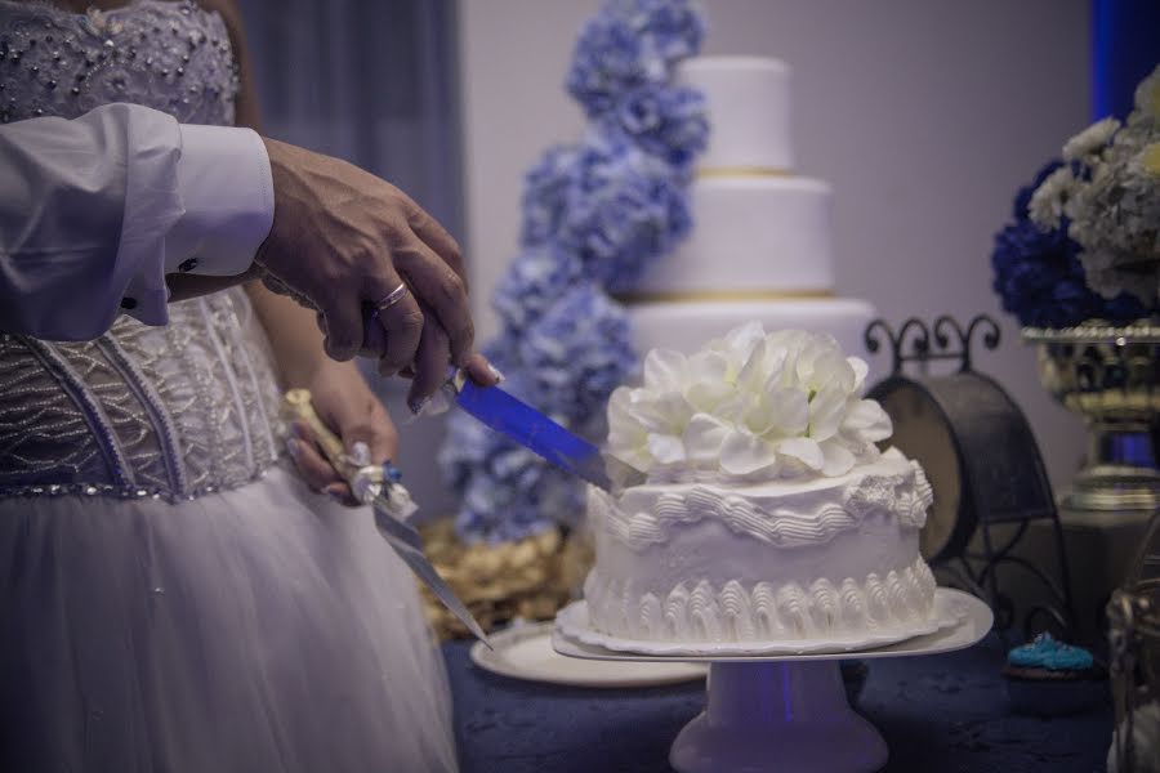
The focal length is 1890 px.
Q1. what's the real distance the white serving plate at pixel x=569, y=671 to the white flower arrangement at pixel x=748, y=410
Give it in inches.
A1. Close to 13.6 inches.

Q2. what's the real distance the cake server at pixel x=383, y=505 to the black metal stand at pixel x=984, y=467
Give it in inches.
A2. Close to 19.3 inches.

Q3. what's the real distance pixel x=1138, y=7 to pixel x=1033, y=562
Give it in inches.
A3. Close to 21.7 inches.

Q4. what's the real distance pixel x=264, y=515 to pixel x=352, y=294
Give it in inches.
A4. Close to 9.7 inches.

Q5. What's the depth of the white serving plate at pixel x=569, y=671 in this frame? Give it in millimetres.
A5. Its depth is about 1405 millimetres.

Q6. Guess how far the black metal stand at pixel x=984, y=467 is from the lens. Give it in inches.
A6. Approximately 56.6 inches.

